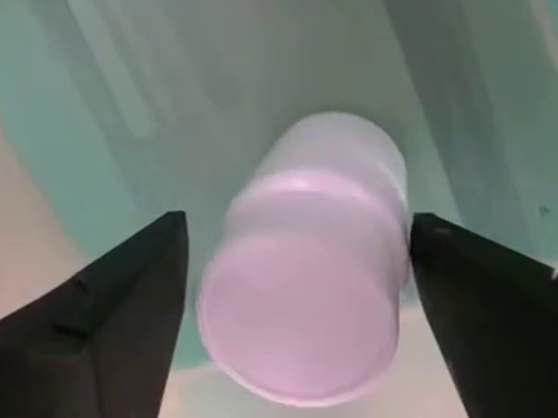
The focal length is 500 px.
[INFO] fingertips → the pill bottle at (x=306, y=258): 1.2 inches
